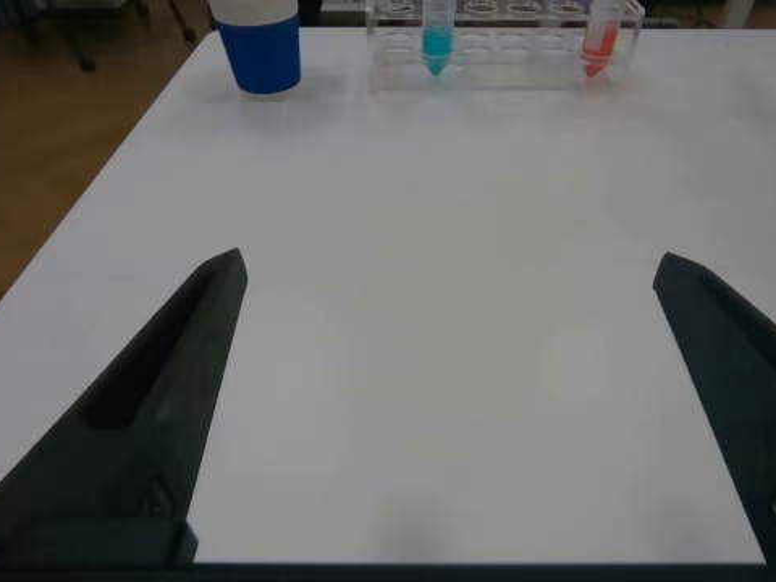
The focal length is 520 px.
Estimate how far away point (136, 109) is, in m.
1.97
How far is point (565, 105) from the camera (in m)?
0.47
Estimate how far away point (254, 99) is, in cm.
47.7
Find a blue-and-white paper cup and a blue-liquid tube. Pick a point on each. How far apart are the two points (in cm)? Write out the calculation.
Blue-and-white paper cup: pixel (259, 23), depth: about 42.3 cm
Blue-liquid tube: pixel (435, 42), depth: about 45.8 cm
Difference in the image plane: about 14.5 cm
Depth difference = 45.8 - 42.3 = 3.5 cm
Total distance = sqrt(difference in the image plane^2 + depth difference^2) = sqrt(14.5^2 + 3.5^2) = 14.9 cm
